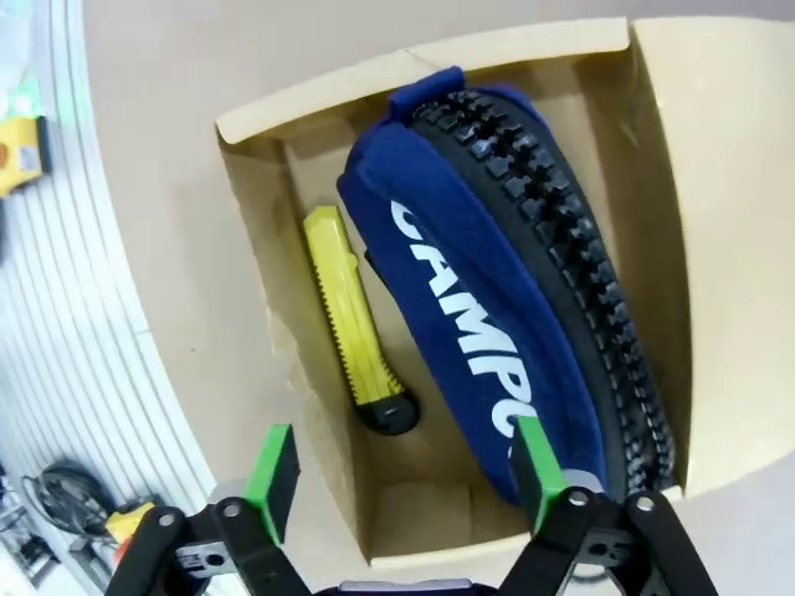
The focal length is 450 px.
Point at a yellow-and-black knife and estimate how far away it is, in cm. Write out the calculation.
Location: (353, 327)
Opposite edges: (308, 216), (399, 434)
Apparent size = sqrt((399 - 308)^2 + (434 - 216)^2) = 236 px
True size ≈ 14.6 cm
Depth = focal length * true size / apparent size = 450 * 14.6 / 236 = 27.8 cm
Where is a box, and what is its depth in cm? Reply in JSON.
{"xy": [275, 211], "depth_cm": 21.8}
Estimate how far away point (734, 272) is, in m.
0.17
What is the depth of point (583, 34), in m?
0.15
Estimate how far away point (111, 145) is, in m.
0.26
